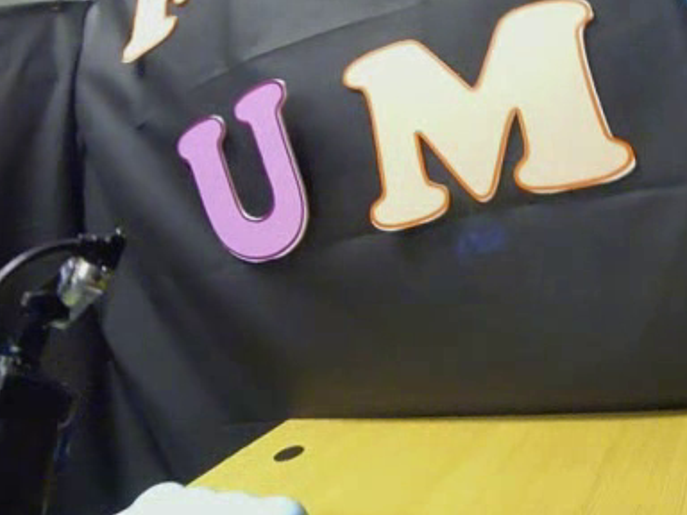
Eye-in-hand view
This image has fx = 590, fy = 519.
- does the spot at (548,396) exceed 40cm in distance from the camera
- yes
- does the spot at (650,249) exceed 36cm in distance from the camera
- yes
- does the spot at (99,338) exceed 90cm in distance from the camera
- yes
- does the spot at (312,204) exceed 39cm in distance from the camera
- yes
